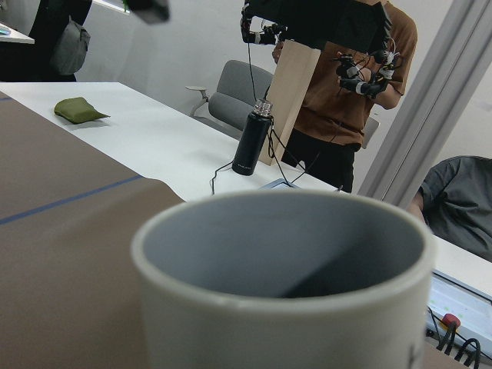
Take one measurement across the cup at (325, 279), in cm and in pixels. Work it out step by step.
True size ≈ 8.2 cm
Edge pixels: (141, 279), (430, 279)
Apparent size = 430 - 141 = 289 px
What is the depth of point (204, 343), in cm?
8.6
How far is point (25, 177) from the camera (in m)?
0.561
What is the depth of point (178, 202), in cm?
62.7
